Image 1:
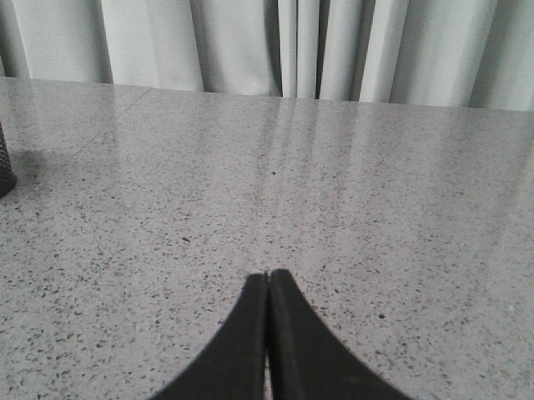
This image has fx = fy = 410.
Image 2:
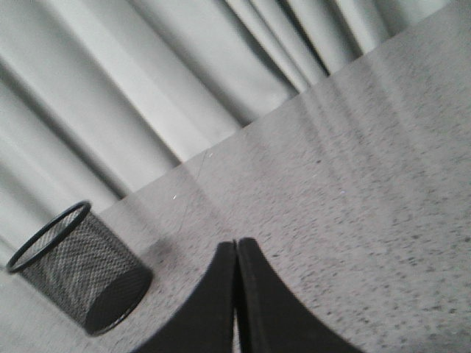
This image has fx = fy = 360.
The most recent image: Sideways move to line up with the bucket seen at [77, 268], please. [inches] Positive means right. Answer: -5.3
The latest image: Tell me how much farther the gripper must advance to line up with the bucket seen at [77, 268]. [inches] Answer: 6.4
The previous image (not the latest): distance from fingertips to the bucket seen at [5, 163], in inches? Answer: 10.8
